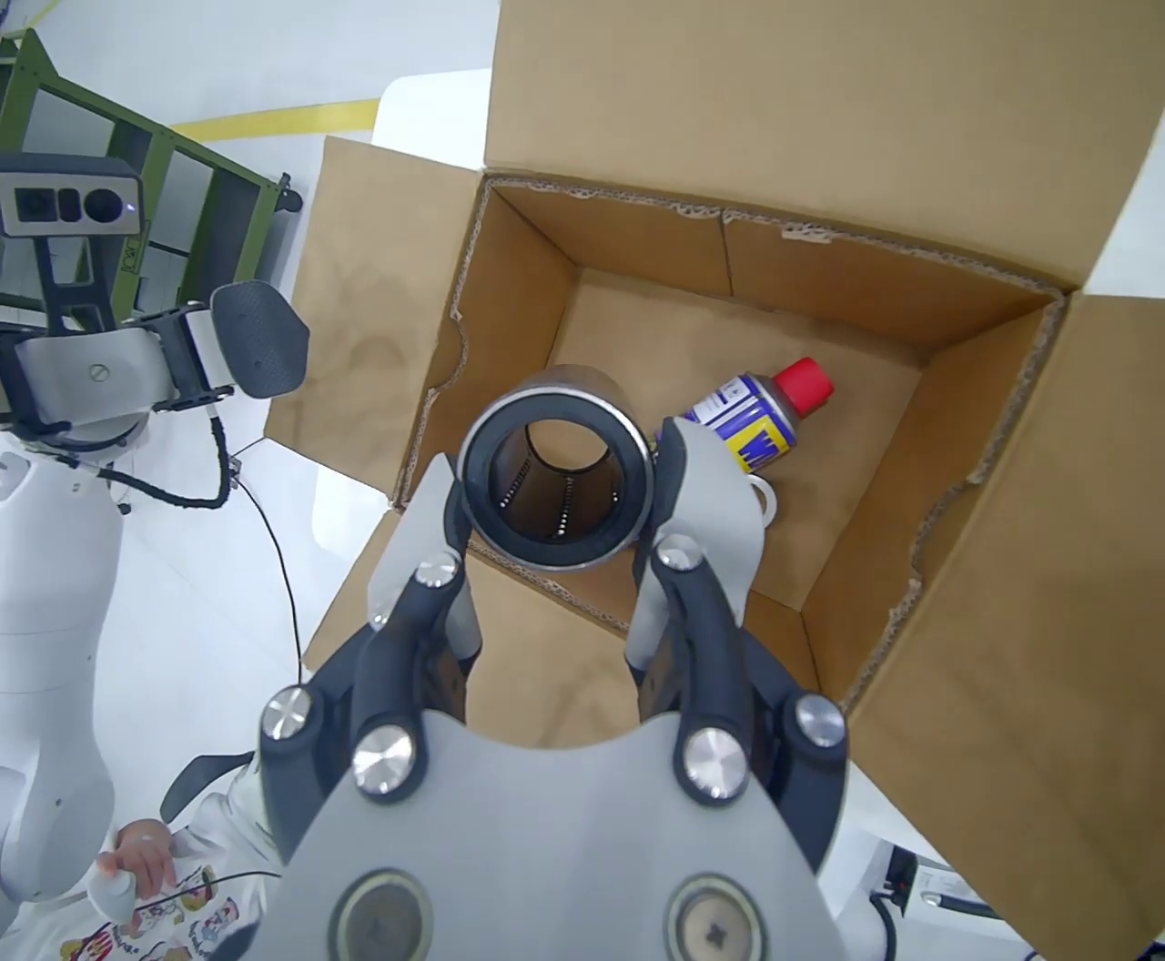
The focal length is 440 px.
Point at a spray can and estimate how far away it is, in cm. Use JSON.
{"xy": [758, 411], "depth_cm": 28.9}
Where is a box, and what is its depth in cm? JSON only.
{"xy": [896, 191], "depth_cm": 17.4}
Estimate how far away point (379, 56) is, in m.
1.36
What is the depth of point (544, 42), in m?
0.22
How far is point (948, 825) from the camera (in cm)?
15.5
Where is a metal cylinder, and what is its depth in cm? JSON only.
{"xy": [552, 511], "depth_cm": 12.9}
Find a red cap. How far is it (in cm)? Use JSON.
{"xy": [806, 385], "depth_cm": 29.1}
